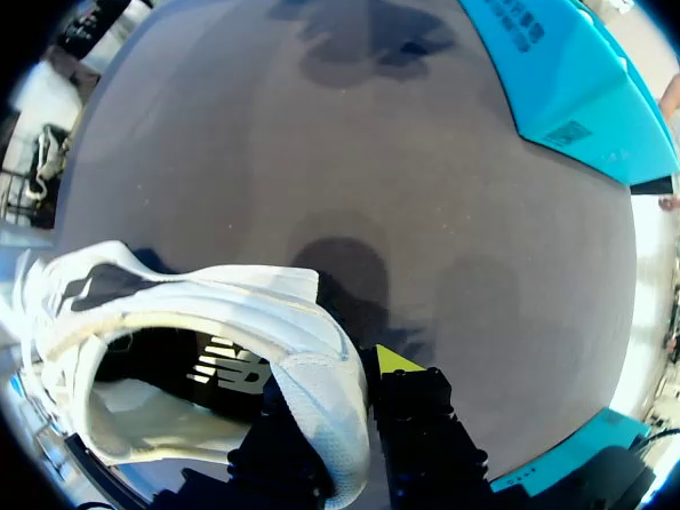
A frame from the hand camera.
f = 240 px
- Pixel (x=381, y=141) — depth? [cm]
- Approximately 16.3 centimeters.
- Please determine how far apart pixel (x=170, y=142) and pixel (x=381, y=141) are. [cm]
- Approximately 18.9 centimeters.
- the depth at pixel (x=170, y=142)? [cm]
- Approximately 16.3 centimeters.
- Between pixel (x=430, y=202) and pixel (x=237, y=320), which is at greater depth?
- Pixel (x=430, y=202).
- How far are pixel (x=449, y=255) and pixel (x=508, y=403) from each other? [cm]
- Approximately 16.5 centimeters.
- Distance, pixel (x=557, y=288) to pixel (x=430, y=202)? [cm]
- Approximately 16.0 centimeters.
